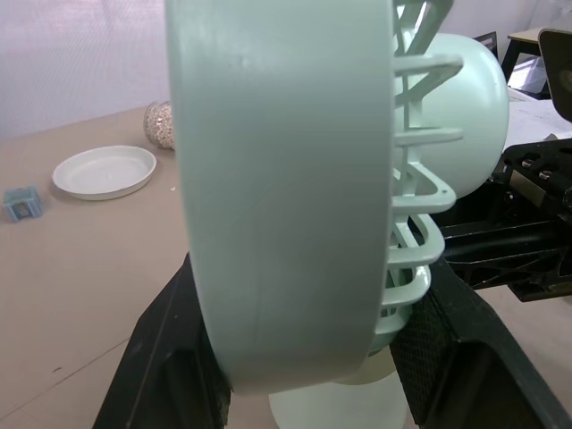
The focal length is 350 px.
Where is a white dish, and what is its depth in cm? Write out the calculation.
Pixel: (105, 172)
Endpoints: (52, 180), (155, 167)
Apparent size = √((155 − 52)² + (180 − 167)²) = 104 px
Real size ≈ 10.7 cm
Depth = focal length × real size ÷ apparent size = 350 × 10.7 ÷ 104 = 36.0 cm
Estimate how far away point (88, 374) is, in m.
0.21
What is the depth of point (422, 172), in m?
0.07
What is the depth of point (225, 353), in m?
0.06
